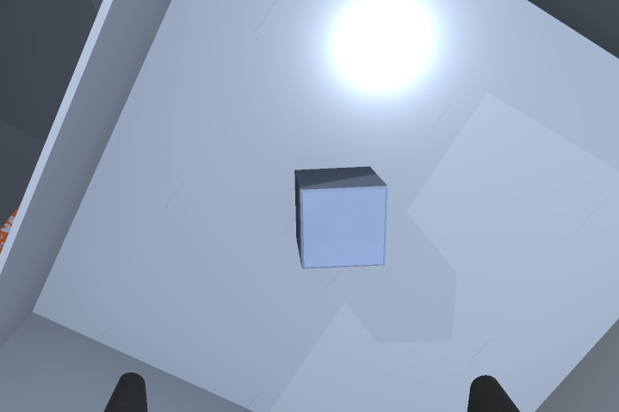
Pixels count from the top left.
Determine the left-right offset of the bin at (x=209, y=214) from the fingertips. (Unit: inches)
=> left by 1.6
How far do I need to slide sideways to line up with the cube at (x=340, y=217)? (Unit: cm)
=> right by 2.2
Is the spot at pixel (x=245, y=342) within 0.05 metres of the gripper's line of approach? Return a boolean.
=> false
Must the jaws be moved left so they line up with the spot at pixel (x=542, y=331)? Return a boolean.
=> false
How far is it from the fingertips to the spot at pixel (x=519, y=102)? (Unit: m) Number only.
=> 0.187
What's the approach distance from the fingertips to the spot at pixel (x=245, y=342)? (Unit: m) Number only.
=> 0.135
